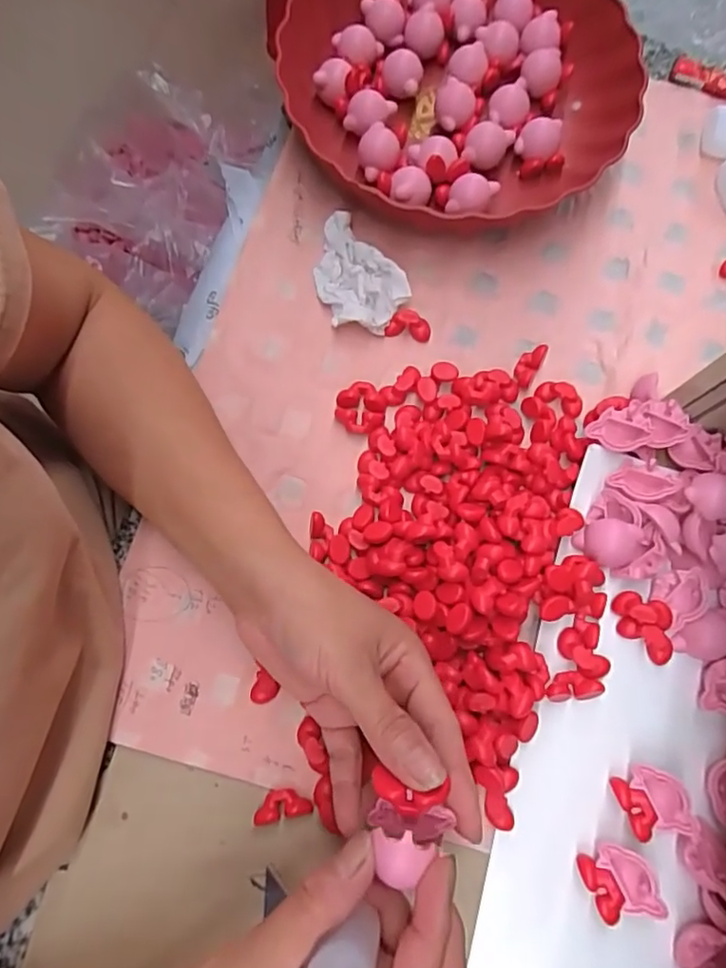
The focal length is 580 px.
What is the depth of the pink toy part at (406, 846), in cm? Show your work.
Edge pixels: (390, 803), (391, 888)
True size ≈ 3.5 cm
Size in pixels = √((391 - 390)² + (888 - 803)²) = 85 px
Distance from the camera = focal length · true size / size in pixels = 580 · 3.5 / 85 = 23.9 cm
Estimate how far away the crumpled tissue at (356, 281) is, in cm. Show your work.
Edge pixels: (327, 218), (406, 303)
True size ≈ 7.8 cm
Size in pixels = √((406 - 327)² + (303 - 218)²) = 116 px
Distance from the camera = focal length · true size / size in pixels = 580 · 7.8 / 116 = 39.0 cm
